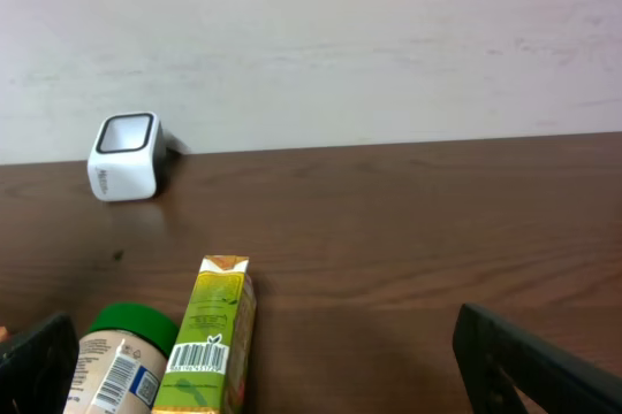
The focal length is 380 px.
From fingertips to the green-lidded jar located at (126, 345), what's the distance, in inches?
6.2 in.

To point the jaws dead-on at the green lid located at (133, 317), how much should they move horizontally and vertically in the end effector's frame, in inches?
Left by 3.2 in, down by 3.7 in.

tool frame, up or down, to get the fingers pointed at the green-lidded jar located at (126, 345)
Down.

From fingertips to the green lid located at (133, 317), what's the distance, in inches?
6.6 in.

